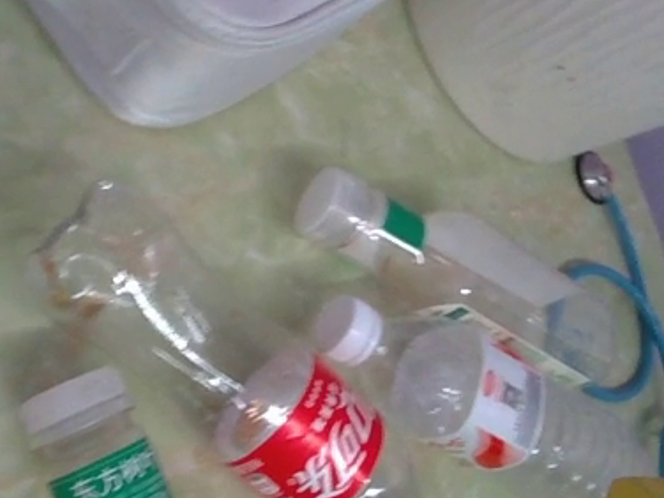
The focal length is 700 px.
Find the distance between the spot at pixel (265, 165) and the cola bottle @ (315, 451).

0.166 m

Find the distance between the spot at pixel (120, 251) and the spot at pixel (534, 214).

0.363 m

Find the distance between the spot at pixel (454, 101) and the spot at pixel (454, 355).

0.224 m

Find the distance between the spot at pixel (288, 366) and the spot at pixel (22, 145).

0.151 m

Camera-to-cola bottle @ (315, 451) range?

0.278 m

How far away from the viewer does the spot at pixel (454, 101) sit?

0.511 m

